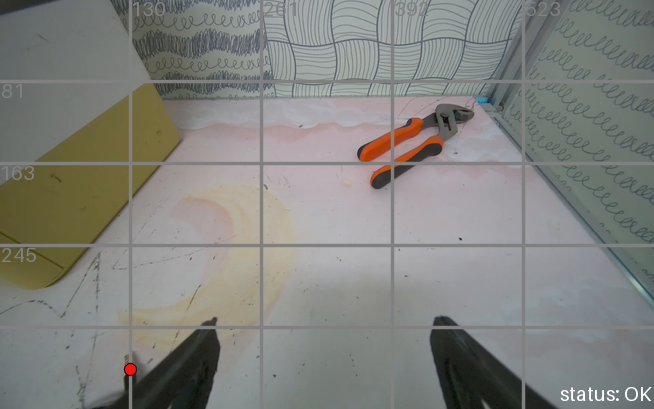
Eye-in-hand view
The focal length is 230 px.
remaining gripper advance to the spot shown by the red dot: 2.3 cm.
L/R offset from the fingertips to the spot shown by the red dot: 12.6 cm left.
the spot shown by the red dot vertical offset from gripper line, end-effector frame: 7.0 cm down.
